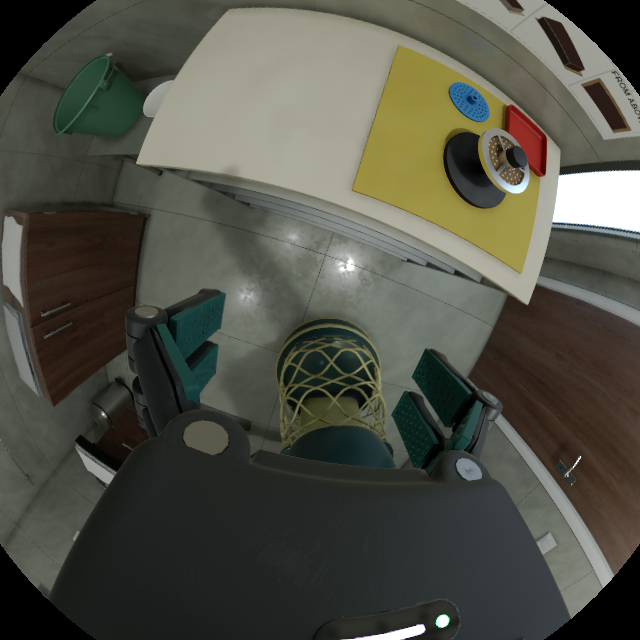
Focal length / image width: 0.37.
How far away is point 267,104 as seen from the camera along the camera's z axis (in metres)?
0.261

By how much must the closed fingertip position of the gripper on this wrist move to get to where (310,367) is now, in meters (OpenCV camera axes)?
(-0.045, 0.205, 0.988)

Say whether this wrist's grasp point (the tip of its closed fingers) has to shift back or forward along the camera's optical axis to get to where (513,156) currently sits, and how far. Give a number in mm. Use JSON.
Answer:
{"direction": "forward", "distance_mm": 58}

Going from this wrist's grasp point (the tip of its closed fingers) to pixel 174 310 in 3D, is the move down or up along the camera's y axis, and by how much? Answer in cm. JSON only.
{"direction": "up", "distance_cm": 2.7}

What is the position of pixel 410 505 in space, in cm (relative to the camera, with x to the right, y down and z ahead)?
(1.5, 3.0, 2.8)

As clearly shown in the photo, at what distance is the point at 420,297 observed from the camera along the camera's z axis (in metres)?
1.238

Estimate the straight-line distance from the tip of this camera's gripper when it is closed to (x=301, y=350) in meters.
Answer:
0.867

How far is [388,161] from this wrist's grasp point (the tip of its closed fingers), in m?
0.331

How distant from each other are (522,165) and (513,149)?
0.083 feet

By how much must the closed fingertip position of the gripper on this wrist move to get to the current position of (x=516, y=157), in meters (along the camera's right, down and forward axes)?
(0.267, -0.244, 0.056)

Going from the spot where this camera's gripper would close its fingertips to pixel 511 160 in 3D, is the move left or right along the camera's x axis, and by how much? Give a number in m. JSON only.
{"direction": "right", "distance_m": 0.265}

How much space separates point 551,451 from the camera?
0.596m

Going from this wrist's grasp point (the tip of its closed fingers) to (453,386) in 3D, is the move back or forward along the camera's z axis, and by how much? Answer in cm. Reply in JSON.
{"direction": "back", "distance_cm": 3.5}

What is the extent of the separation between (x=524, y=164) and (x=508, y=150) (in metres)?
0.030

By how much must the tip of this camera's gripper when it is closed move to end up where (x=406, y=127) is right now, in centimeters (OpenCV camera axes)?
(14.0, -33.3, 14.4)

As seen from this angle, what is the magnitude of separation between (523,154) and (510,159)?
27 mm

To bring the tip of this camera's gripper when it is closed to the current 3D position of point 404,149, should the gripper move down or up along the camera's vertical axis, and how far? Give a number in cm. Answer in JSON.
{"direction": "up", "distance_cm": 29.1}

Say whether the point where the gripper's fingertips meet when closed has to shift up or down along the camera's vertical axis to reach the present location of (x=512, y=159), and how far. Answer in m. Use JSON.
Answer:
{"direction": "up", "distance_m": 0.243}

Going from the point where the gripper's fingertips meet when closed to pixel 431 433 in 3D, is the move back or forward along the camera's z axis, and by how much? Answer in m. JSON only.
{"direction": "back", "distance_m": 0.029}

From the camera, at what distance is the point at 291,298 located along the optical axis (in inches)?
48.38
